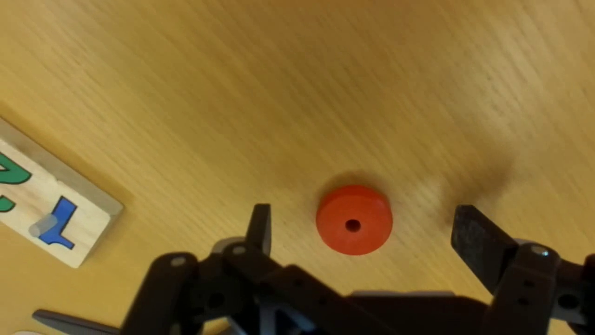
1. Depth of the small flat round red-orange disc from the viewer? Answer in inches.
The camera is 6.4in from the small flat round red-orange disc.
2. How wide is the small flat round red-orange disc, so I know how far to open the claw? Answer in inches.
Just about 1.4in.
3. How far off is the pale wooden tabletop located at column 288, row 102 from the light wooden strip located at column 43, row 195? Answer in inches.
Around 5.6in.
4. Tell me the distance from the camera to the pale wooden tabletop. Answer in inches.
Roughly 6.1in from the viewpoint.
